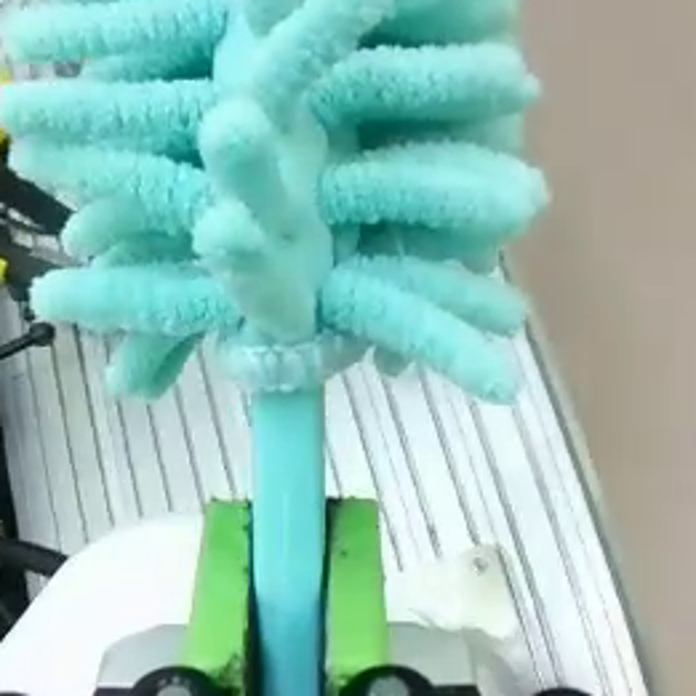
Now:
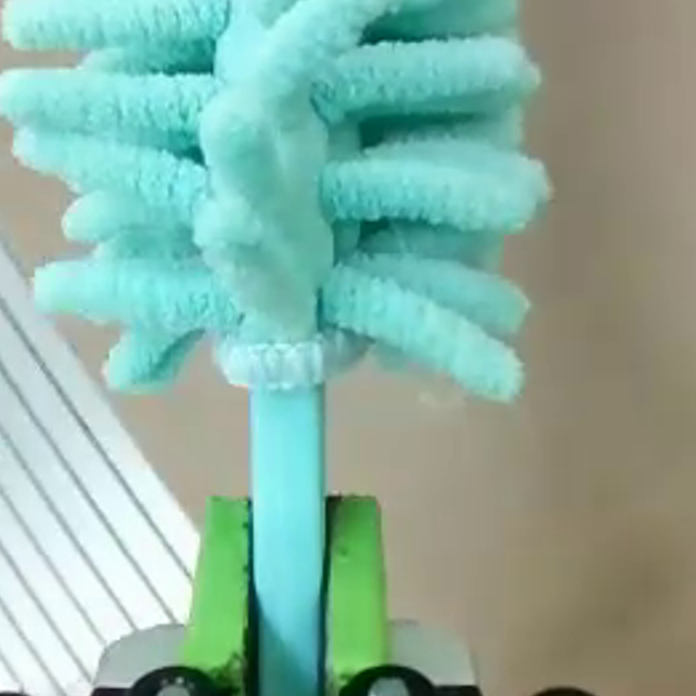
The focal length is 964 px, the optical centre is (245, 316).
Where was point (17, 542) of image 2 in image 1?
hidden
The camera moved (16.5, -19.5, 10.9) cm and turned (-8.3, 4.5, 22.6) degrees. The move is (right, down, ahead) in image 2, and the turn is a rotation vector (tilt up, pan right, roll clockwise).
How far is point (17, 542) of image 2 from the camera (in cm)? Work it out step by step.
Match in image 1: hidden, so can't triangulate
Estimated depth ≈ 66.7 cm
